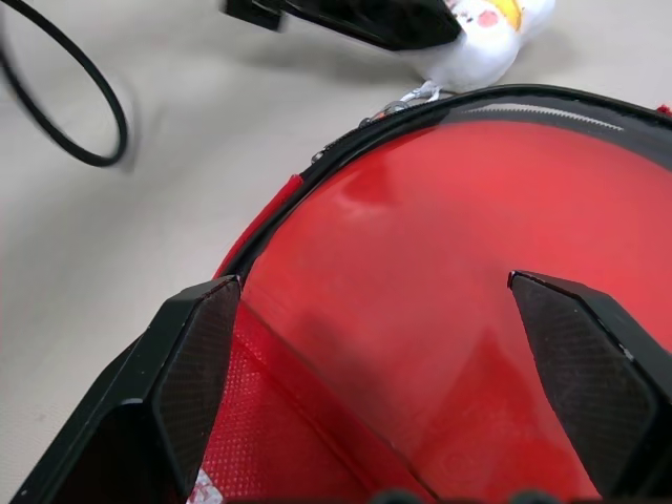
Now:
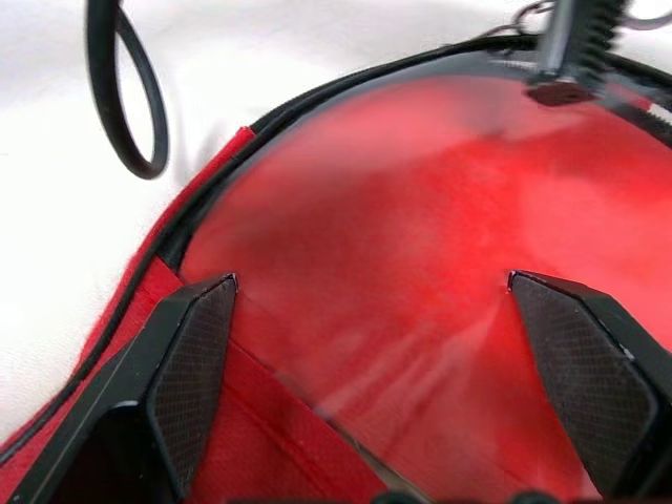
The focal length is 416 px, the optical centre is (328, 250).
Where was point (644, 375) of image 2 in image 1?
on the gripper
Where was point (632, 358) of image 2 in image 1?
on the gripper
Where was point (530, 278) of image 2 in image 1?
on the gripper
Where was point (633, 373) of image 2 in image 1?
on the gripper
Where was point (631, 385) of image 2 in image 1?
on the gripper
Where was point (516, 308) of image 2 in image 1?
on the gripper
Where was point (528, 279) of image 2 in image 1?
on the gripper
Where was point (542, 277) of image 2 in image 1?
on the gripper
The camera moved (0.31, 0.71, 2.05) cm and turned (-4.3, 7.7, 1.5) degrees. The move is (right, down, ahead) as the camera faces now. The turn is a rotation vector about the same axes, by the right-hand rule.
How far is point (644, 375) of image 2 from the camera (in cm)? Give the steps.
Match in image 1: it moves with the camera, so can't triangulate
Estimated depth ~ 6.0 cm
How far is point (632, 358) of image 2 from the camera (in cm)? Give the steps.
Match in image 1: it moves with the camera, so can't triangulate
Estimated depth ~ 6.3 cm
